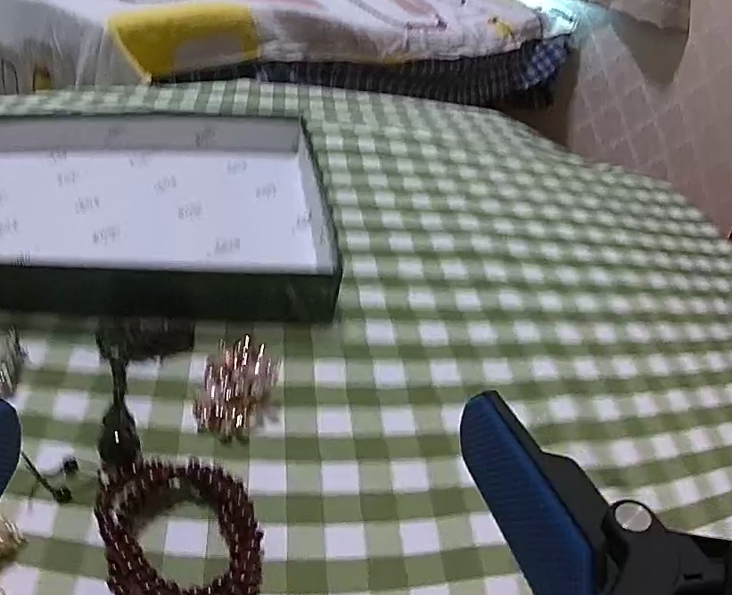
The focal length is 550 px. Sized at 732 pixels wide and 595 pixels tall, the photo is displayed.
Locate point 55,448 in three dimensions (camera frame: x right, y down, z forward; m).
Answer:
(-0.118, 0.063, 0.184)

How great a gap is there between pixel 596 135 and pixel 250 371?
1.647m

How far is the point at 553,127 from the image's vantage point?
1644 millimetres

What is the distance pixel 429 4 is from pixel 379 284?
3.400 feet

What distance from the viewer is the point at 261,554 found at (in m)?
0.171

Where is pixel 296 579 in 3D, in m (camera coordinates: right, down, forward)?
(-0.019, 0.096, 0.167)

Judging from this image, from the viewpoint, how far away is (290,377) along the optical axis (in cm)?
24.0

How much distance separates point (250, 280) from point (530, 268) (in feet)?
0.626

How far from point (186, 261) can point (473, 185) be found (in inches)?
9.57

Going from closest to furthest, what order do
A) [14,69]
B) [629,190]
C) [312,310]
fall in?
[312,310]
[629,190]
[14,69]

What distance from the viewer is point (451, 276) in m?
0.323

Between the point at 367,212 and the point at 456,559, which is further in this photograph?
the point at 367,212

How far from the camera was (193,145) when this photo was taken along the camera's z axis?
39.5 centimetres

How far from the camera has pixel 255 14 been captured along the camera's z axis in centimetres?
65.1

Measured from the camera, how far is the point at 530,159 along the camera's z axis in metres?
0.497

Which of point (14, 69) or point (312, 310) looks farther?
point (14, 69)

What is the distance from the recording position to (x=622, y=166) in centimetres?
155.3

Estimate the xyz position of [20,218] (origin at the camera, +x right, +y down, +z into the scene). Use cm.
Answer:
(-21.8, -4.8, 29.5)

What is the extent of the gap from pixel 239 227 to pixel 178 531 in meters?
0.199

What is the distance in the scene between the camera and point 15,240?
0.279m

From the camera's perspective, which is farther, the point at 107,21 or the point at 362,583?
the point at 107,21

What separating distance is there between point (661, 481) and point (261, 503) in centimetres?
18.3

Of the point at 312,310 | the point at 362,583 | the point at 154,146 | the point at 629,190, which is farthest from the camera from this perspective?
the point at 629,190
